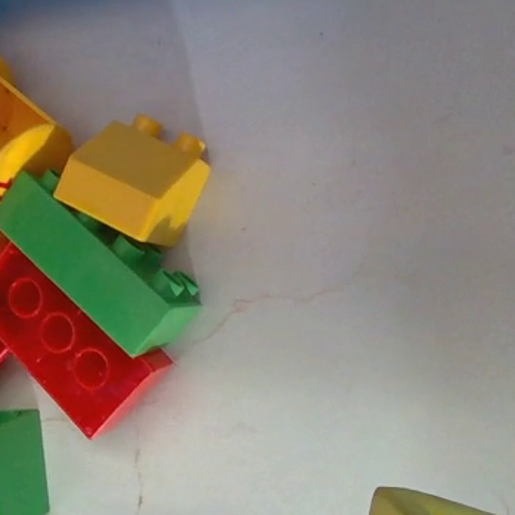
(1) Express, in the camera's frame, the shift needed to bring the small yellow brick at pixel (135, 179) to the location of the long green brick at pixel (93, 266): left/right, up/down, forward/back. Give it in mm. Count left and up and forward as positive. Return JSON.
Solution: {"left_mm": 12, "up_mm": -25, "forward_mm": 3}
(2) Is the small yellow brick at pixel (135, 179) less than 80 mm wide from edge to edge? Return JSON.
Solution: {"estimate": true}
